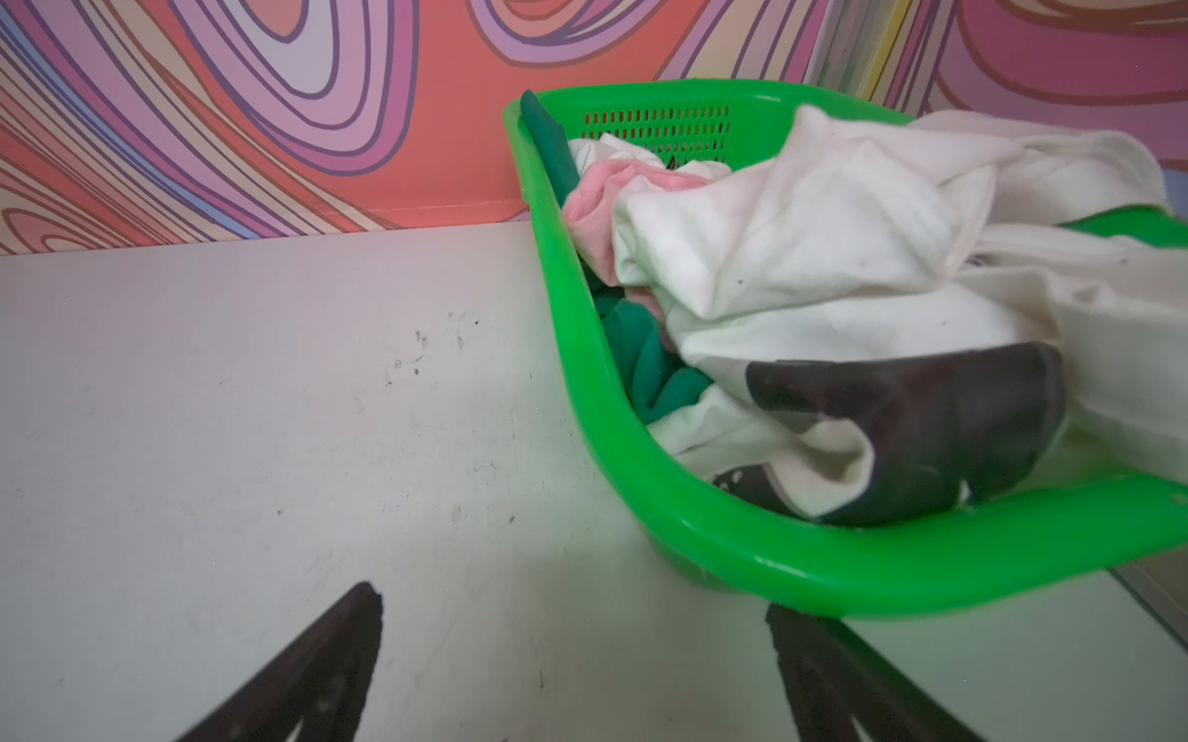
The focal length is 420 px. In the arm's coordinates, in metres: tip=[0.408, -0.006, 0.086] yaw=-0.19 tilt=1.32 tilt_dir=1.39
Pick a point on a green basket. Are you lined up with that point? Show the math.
Green basket: pixel (707, 533)
Going straight down, the gripper lands at: (568, 699)
Error right in the image ≈ 0.028 m
Error up in the image ≈ 0.005 m
Image right, in the arm's axes = (cos(yaw), sin(yaw)) = (cos(-0.19), sin(-0.19)) = (0.982, -0.189)
Image up, in the arm's axes = (-sin(yaw), cos(yaw)) = (0.189, 0.982)
Move = error right · image right + error up · image up = 0.028 · (0.982, -0.189) + 0.005 · (0.189, 0.982) = (0.028, 0.000) m
New position = tip + move = (0.408, -0.006) + (0.028, 0.000) = (0.436, -0.006) m
Length of the move = √(0.028² + 0.000²) = 0.028 m
Lined up (within 0.02 m)? 0.028 ≥ 0.02, so no
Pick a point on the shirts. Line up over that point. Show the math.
Shirts: pixel (803, 257)
Going straight down, the gripper lands at: (568, 699)
Error right in the image ≈ 0.073 m
Error up in the image ≈ 0.080 m
Image right, in the arm's axes = (cos(yaw), sin(yaw)) = (cos(-0.19), sin(-0.19)) = (0.982, -0.189)
Image up, in the arm's axes = (-sin(yaw), cos(yaw)) = (0.189, 0.982)
Move = error right · image right + error up · image up = 0.073 · (0.982, -0.189) + 0.080 · (0.189, 0.982) = (0.087, 0.065) m
New position = tip + move = (0.408, -0.006) + (0.087, 0.065) = (0.495, 0.059) m
Length of the move = √(0.087² + 0.065²) = 0.109 m
Lined up already (within 0.02 m)? 0.109 ≥ 0.02, so no
